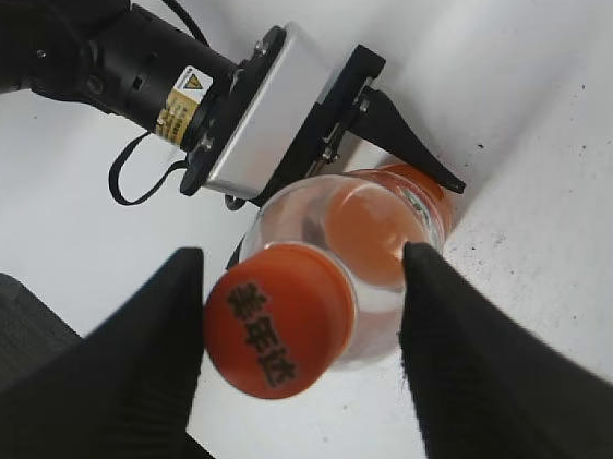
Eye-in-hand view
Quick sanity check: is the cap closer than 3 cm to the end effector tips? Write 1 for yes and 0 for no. 1
